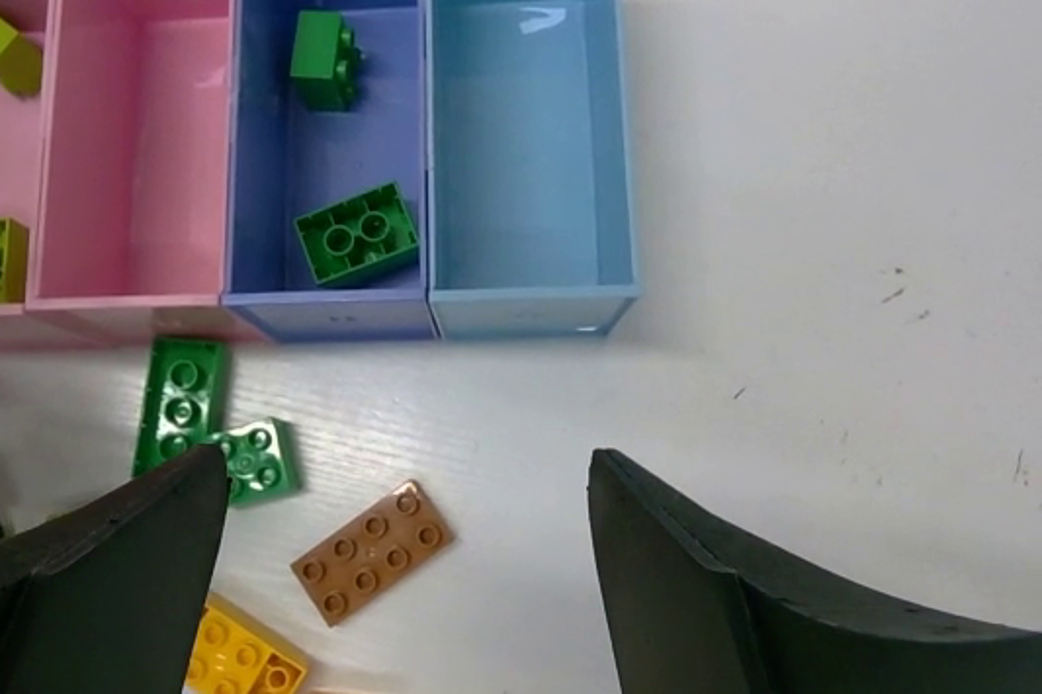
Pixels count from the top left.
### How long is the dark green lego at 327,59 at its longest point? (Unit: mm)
43 millimeters

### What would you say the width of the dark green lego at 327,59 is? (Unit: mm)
29 millimeters

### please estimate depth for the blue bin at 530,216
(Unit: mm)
347 millimeters

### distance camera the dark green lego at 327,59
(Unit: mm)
330 millimeters

